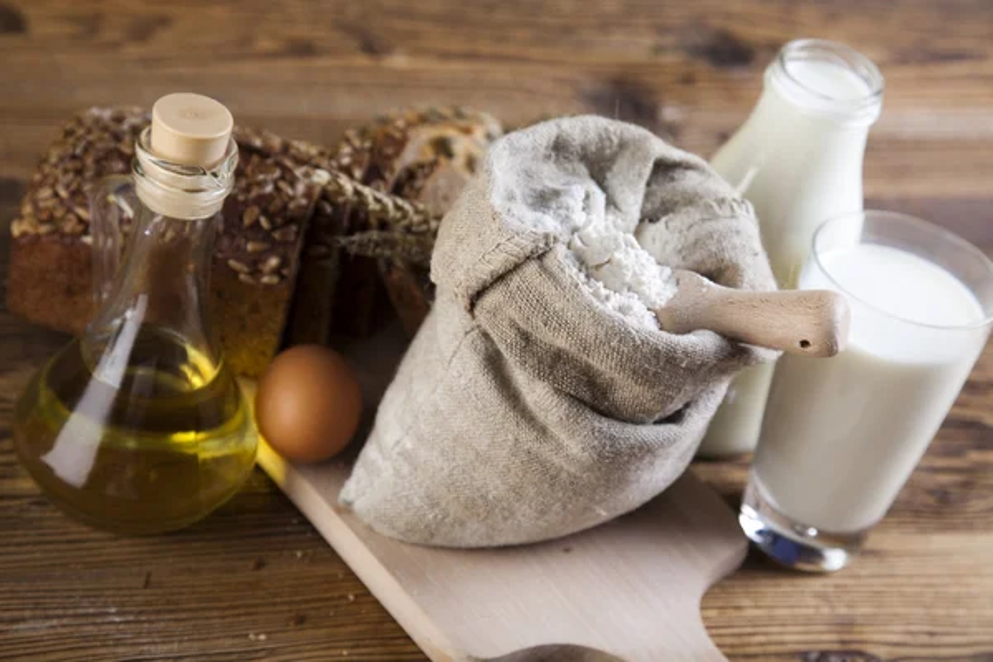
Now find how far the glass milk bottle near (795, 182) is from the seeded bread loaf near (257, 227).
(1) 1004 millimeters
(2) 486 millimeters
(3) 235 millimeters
(3)
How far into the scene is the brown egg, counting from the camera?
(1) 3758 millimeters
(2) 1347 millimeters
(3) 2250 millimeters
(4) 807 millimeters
(4)
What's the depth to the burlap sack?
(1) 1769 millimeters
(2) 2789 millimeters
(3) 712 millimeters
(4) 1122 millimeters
(3)
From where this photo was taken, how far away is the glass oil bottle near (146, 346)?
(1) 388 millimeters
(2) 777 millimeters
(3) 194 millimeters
(2)
